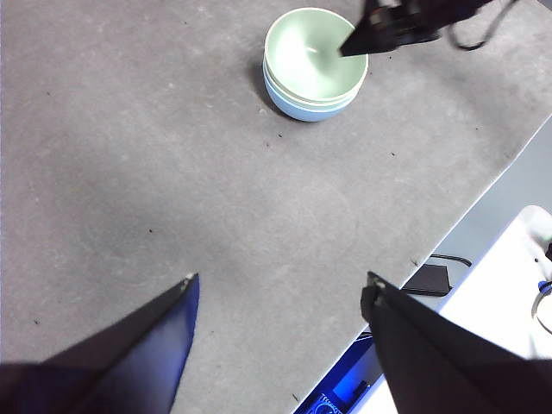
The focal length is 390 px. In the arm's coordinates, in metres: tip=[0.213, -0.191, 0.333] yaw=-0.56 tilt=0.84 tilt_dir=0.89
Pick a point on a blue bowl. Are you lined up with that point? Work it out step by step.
Blue bowl: pixel (288, 107)
Going straight down, the gripper lands at: (244, 371)
Gap right in the image ≈ 0.046 m
Gap up in the image ≈ 0.328 m
Image right, in the arm's axes = (cos(yaw), sin(yaw)) = (cos(-0.56), sin(-0.56)) = (0.847, -0.531)
Image up, in the arm's axes = (-sin(yaw), cos(yaw)) = (0.531, 0.847)
Move = gap right · image right + gap up · image up = 0.046 · (0.847, -0.531) + 0.328 · (0.531, 0.847) = (0.213, 0.253) m
New position = tip + move = (0.213, -0.191) + (0.213, 0.253) = (0.426, 0.062) m
Length of the move = √(0.213² + 0.253²) = 0.331 m
Lined up (within 0.02 m)? 0.331 ≥ 0.02, so no
